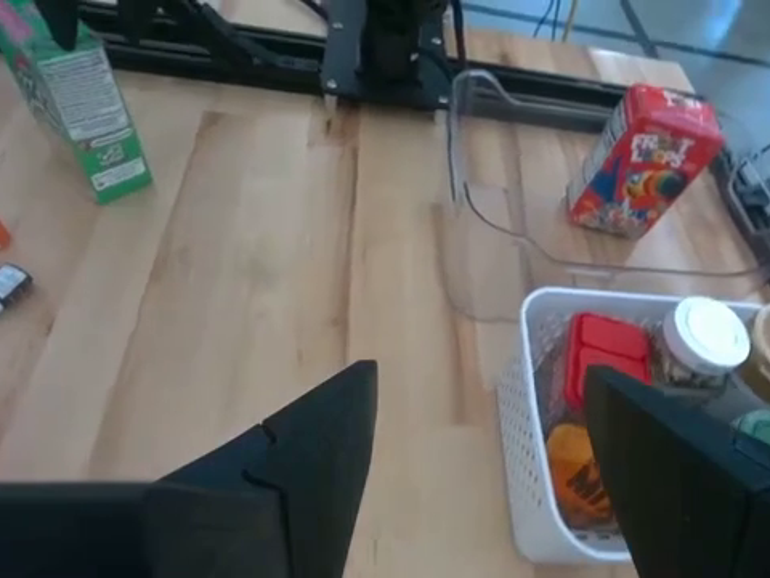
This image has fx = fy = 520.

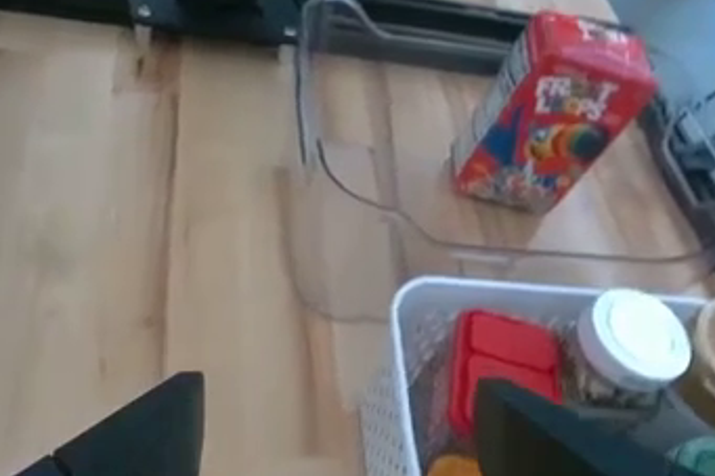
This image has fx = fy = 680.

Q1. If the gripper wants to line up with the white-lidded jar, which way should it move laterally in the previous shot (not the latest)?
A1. right

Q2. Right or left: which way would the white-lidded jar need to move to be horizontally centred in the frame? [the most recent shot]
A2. left

